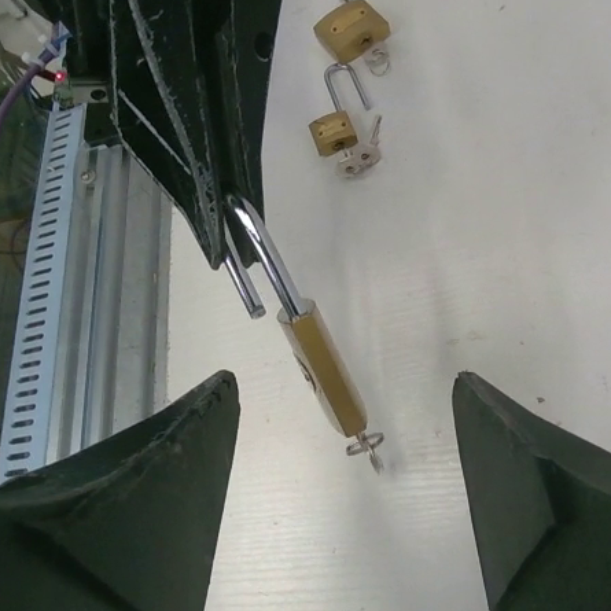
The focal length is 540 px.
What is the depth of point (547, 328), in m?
0.315
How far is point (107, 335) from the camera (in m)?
0.382
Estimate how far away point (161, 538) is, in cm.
8.9
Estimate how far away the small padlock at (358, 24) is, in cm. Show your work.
Actual size ≈ 5.0 cm
Edges: (325, 47), (378, 12)
Size in pixels = √((378 − 325)² + (47 − 12)²) = 64 px
Depth = focal length × actual size ÷ size in pixels = 540 × 5.0 ÷ 64 = 42.2 cm
